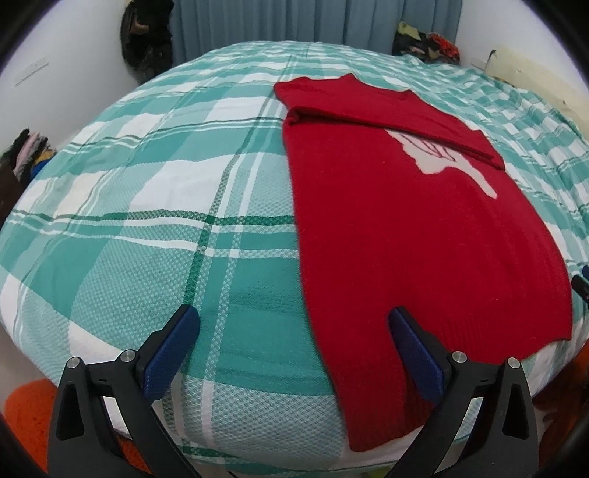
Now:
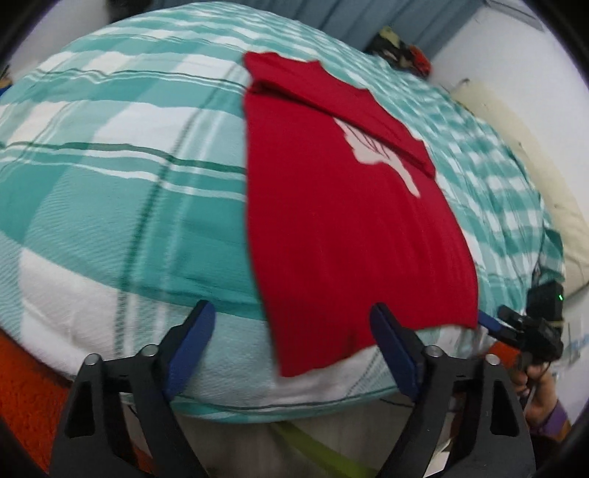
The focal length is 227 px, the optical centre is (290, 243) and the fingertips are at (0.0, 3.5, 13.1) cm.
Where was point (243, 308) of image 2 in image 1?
[305, 384]
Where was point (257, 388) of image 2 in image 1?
[326, 457]
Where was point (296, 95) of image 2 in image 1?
[338, 115]
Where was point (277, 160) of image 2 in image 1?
[329, 196]
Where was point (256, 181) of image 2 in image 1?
[307, 228]
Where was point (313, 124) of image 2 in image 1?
[364, 142]
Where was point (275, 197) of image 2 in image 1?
[332, 243]
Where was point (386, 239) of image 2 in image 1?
[469, 260]
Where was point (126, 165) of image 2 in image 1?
[164, 234]
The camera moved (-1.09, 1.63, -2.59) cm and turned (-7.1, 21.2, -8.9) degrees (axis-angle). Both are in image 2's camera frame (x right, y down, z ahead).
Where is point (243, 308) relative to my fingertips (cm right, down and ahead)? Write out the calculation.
Match in image 1: (305, 384)
Lens distortion: significant, but it mostly cancels in the depth
Corrected for the turn = (305, 384) rotated by (7.1, -21.2, 8.9) degrees = (201, 349)
Disparity in x = 201 − 243 = -42 px
Pixels from centre = 201 − 290 = -89 px
Depth = (focal length × move right − pixels from centre × move ahead) ÷ disparity = (227 × (-1.09) − (-89) × (-2.59)) ÷ (-42) = (-247.43 − 230.51) ÷ (-42) = -477.94 ÷ (-42) = 11.4 cm
Right of the camera ≈ -2.5 cm
Down from the camera ≈ 3.4 cm
Offset = (right, down, depth) − fingertips = (-2.5, 3.4, 11.4) − (0.0, 3.5, 13.1) = (-2.5, -0.1, -1.7) cm
Would closing now pinch that exact spot? maybe
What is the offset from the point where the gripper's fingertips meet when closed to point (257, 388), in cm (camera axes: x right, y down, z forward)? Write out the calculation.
Match in image 1: (326, 457)
Lens distortion: too large to triangulate
Depth by eye ≈ 11.5 cm
Right of the camera ≈ -2.0 cm
Down from the camera ≈ 8.7 cm
Offset = (right, down, depth) − fingertips = (-2.0, 8.7, 11.5) − (0.0, 3.5, 13.1) = (-2.0, 5.2, -1.6) cm
Would closing now pinch that exact spot? no
